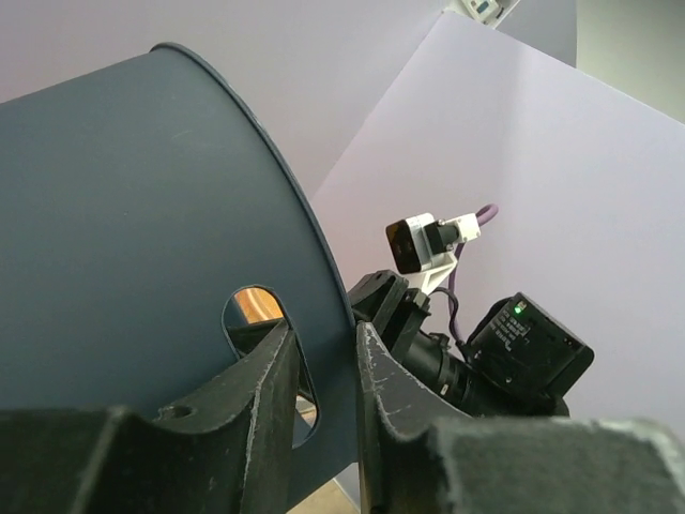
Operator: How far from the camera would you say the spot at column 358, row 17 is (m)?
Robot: 0.755 m.
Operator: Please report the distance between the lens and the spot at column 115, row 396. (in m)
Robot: That's 0.110 m.
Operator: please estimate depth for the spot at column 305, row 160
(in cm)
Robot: The spot at column 305, row 160 sits about 91.1 cm away.
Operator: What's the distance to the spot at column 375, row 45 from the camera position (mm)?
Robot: It's 828 mm away.
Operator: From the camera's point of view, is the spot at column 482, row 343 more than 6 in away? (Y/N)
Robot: Y
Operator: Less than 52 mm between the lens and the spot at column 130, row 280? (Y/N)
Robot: N
